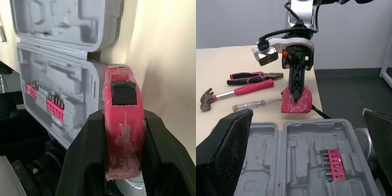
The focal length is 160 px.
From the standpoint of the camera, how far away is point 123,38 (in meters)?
0.13

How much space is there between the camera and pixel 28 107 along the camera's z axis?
0.28 metres

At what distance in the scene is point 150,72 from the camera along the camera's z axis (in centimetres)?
11.8

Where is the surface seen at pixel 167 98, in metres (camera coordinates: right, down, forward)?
(0.050, 0.000, 0.112)

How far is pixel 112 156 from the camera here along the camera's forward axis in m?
0.07

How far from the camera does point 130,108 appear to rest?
6.8 centimetres

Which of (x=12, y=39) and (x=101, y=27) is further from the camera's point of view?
(x=12, y=39)

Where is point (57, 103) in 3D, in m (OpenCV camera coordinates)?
(-0.054, 0.008, 0.214)

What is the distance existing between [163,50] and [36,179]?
0.19m

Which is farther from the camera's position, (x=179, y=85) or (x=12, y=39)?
(x=12, y=39)

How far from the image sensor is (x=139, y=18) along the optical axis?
116 mm

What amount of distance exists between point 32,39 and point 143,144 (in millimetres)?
197

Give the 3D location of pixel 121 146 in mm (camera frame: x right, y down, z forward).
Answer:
(10, 21, 67)

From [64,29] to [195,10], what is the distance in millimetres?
114

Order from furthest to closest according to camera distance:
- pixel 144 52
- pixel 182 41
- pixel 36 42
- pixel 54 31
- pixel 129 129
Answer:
pixel 36 42, pixel 54 31, pixel 144 52, pixel 182 41, pixel 129 129

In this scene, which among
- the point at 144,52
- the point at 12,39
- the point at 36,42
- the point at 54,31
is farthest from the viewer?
the point at 12,39

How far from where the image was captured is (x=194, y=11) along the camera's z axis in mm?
89

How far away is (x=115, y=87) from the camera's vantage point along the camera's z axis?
0.247 feet

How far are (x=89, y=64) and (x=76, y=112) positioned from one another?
6.9 centimetres

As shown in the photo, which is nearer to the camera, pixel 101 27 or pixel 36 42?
pixel 101 27

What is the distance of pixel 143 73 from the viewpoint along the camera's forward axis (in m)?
0.12

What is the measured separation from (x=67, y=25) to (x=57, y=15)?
24 mm
